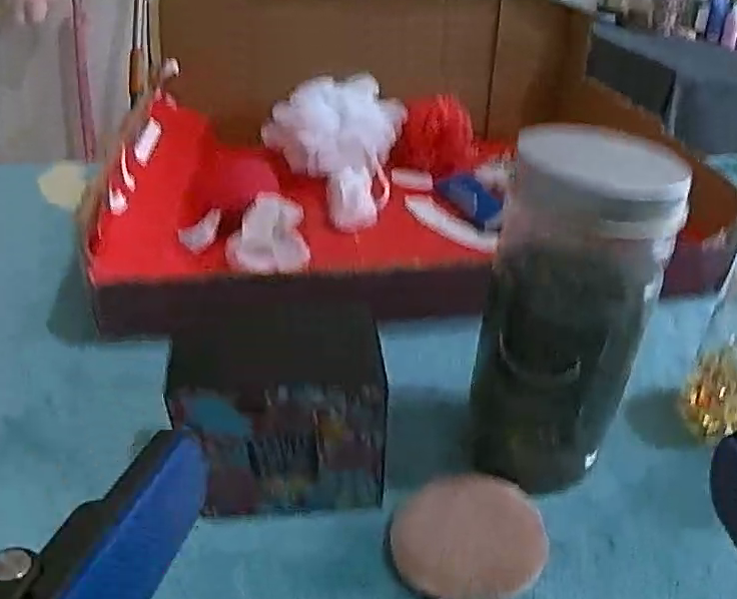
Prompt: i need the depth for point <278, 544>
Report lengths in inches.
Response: 8.0

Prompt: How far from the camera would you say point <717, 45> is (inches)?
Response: 48.3

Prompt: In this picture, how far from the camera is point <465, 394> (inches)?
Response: 10.6

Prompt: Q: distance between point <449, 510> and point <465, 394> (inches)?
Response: 2.9

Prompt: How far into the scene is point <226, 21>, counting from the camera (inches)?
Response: 17.4

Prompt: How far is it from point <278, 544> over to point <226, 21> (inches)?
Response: 15.6

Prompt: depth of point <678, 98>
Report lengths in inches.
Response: 32.6

